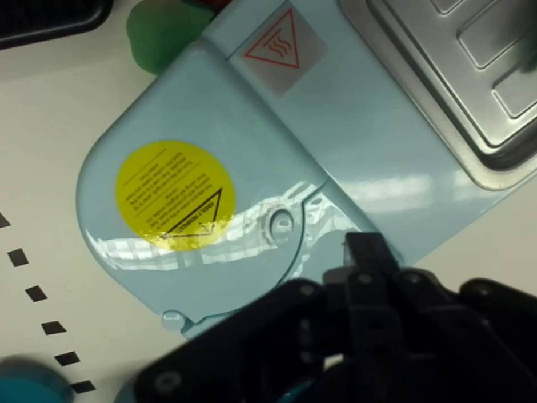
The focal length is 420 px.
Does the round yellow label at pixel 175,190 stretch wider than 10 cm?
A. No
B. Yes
A
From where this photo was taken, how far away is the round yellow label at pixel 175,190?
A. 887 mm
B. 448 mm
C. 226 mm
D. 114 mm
C
